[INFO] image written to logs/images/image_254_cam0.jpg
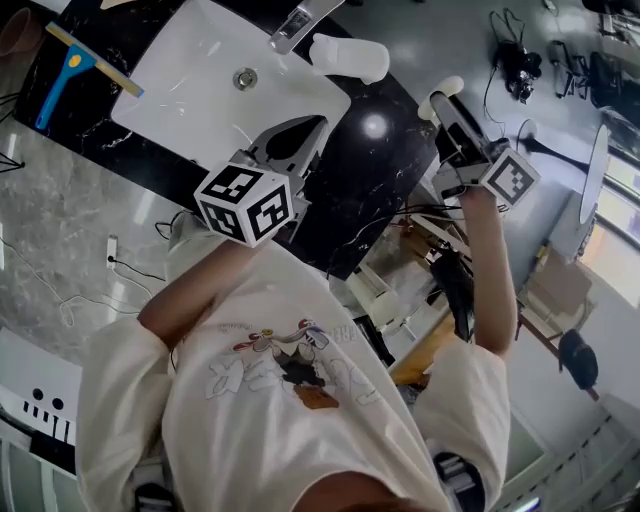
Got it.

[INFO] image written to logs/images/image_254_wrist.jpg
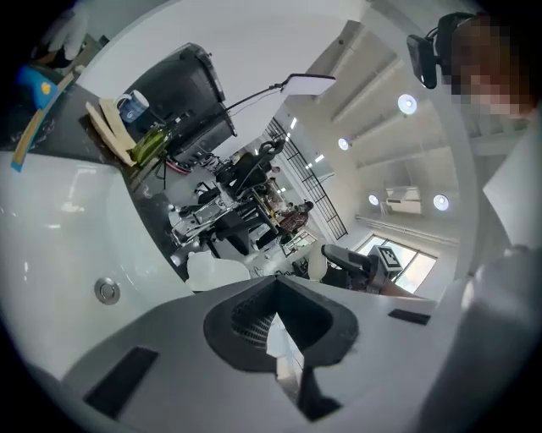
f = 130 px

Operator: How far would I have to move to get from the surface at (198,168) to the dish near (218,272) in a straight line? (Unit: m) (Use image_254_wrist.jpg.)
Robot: 2.92 m
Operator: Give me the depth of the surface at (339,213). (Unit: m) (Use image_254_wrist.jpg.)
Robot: 6.10 m
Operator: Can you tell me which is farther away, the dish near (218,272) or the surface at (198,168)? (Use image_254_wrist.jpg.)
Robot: the surface at (198,168)
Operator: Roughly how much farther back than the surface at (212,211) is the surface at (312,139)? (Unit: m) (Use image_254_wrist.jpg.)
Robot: 4.90 m
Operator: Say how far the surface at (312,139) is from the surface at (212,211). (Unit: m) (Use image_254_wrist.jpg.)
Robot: 6.25 m
